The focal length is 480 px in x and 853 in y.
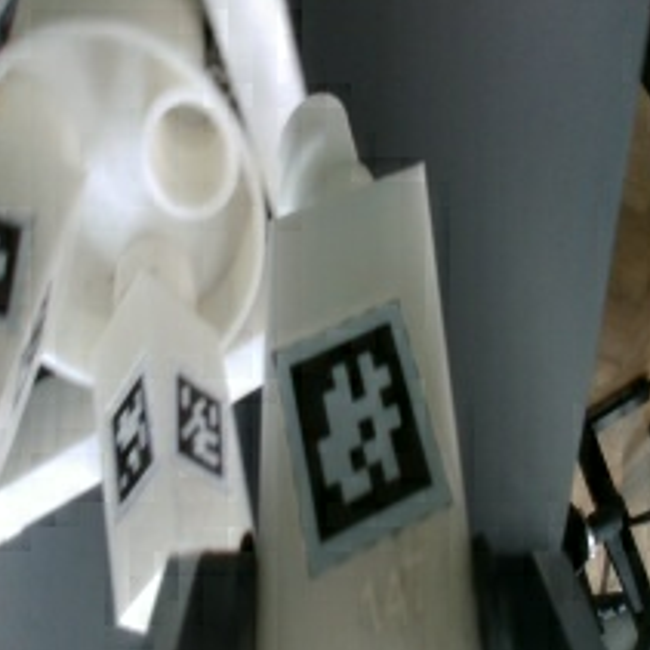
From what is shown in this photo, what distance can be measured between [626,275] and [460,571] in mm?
1751

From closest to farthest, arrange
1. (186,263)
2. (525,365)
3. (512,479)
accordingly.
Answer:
1. (186,263)
2. (525,365)
3. (512,479)

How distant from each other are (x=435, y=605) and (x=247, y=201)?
151 mm

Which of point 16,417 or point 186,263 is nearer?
point 16,417

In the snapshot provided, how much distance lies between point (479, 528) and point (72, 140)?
0.367 metres

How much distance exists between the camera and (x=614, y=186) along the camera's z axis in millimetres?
270

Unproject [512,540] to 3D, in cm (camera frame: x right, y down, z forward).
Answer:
(17.7, 11.4, 45.7)

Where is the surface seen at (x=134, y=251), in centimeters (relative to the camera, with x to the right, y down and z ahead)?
(-8.0, -1.8, 20.7)

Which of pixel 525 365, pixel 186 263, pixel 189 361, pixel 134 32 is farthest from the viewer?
pixel 525 365

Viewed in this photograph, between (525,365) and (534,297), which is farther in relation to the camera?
(525,365)

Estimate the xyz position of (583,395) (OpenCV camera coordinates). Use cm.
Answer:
(19.5, 3.0, 36.5)

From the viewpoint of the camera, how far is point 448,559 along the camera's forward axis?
0.074m

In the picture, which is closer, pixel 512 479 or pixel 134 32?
pixel 134 32

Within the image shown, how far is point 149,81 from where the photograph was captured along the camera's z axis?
17.5cm

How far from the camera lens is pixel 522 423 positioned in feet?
1.191

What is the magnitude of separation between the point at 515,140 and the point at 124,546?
0.661 feet

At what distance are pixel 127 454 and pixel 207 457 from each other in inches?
1.14

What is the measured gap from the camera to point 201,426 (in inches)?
7.34

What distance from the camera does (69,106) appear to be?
175 mm

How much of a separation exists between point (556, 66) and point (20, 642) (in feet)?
1.308

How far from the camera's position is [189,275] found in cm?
21.6

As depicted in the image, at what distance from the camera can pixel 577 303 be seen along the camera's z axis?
0.311 metres

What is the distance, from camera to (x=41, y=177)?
0.519 feet
